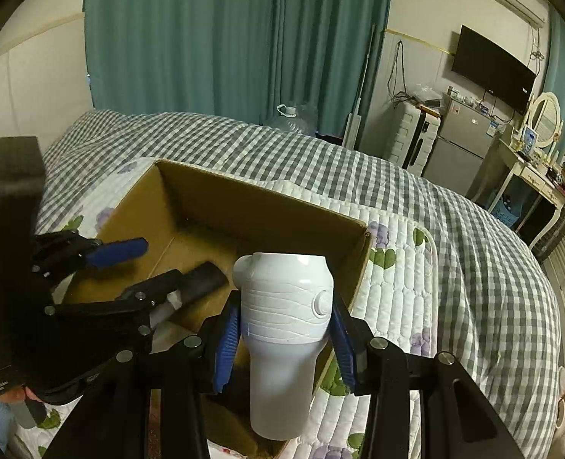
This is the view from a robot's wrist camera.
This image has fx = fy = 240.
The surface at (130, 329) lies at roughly 3.9 in from the camera.
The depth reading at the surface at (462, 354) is 6.7 in.
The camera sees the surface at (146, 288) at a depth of 5.1 in.
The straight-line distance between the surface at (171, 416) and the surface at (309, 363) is 2.7 in.
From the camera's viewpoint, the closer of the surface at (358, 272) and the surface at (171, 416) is the surface at (171, 416).
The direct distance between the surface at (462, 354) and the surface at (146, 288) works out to 11.8 in.
